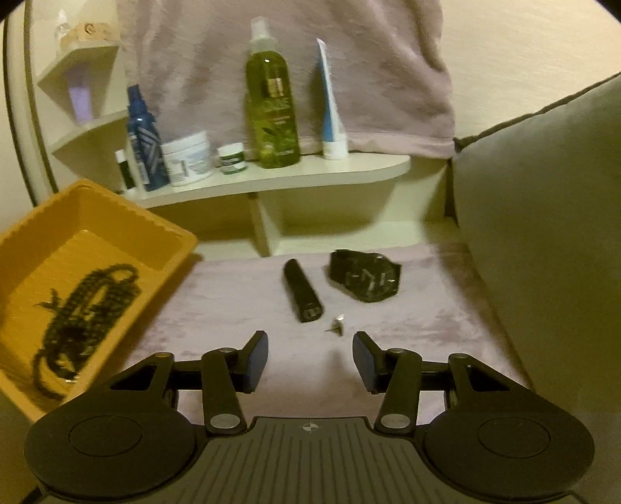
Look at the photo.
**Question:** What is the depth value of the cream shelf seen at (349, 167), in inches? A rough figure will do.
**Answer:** 11 in.

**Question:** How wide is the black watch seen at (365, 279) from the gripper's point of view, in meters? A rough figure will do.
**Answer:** 0.04 m.

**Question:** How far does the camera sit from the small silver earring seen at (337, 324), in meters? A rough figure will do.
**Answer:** 0.23 m.

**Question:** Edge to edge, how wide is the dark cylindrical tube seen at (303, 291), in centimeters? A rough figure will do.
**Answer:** 2 cm.

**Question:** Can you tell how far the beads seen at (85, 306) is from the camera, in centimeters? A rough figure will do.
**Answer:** 25 cm.

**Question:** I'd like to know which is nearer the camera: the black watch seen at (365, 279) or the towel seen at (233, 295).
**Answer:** The black watch.

